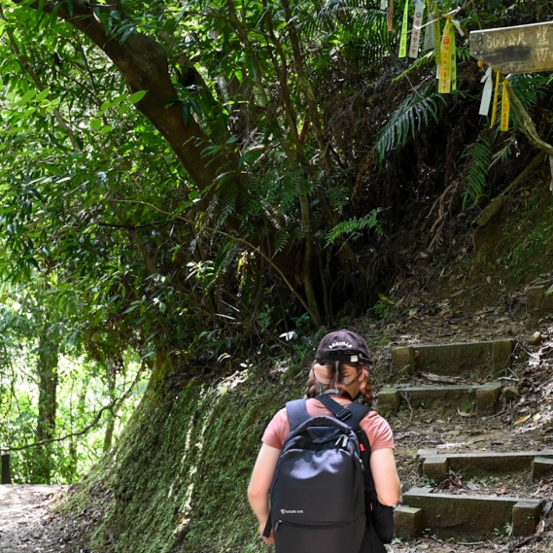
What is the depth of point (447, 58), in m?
4.80
